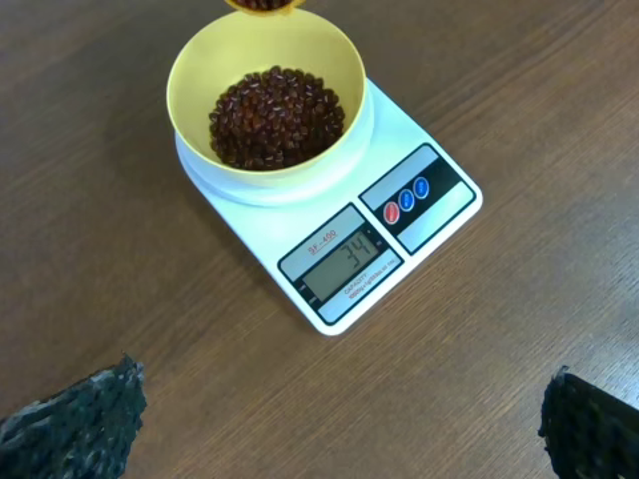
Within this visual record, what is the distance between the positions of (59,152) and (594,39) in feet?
1.510

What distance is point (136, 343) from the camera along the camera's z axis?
30.1 cm

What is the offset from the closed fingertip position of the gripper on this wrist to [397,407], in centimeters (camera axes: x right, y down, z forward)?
(4.5, 7.5, 18.2)

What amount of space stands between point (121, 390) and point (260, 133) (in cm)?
22.4

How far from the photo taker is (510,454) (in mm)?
263

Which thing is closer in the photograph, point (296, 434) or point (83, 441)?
point (83, 441)

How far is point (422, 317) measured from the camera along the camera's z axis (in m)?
0.294

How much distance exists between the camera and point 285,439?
0.275 metres

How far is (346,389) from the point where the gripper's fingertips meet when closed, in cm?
19.8

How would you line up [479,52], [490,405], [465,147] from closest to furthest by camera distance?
[490,405]
[465,147]
[479,52]

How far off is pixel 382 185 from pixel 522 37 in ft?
0.663

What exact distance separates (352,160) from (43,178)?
0.242 m

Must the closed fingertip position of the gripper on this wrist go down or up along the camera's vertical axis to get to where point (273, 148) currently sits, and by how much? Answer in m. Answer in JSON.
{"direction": "up", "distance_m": 0.094}

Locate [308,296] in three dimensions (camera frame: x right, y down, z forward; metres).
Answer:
(-0.007, 0.037, 0.285)

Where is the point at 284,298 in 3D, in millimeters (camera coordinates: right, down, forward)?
(-24, 41, 305)

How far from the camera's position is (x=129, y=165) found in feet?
1.141

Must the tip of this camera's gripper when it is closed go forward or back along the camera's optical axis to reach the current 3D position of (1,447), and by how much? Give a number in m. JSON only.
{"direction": "back", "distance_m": 0.032}

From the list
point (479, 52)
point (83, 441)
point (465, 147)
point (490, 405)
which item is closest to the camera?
point (83, 441)

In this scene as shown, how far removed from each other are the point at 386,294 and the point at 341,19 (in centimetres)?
25.1

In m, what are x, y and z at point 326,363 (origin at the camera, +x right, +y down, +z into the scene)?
(0.005, 0.083, 0.289)

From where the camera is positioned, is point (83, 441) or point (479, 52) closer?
point (83, 441)

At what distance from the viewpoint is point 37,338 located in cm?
30.7

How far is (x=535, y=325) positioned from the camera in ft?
0.942

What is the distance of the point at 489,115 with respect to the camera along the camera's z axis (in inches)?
13.49

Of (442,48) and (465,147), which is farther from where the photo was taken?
(442,48)

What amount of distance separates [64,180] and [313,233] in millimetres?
204

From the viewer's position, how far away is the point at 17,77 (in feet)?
1.257
